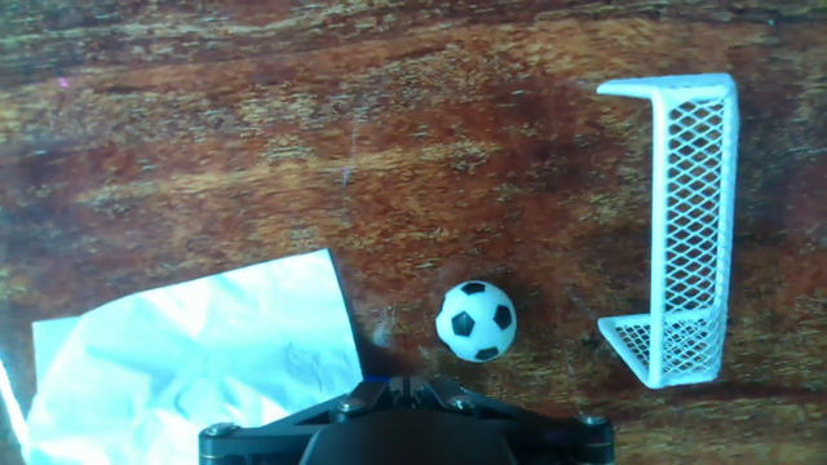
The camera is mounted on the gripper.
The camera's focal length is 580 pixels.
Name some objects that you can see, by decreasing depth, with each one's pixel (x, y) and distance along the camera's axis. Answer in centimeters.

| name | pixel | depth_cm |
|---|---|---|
| white paper sheet | [49, 336] | 27.3 |
| white paper sheet | [136, 380] | 25.7 |
| black and white ball | [476, 320] | 24.7 |

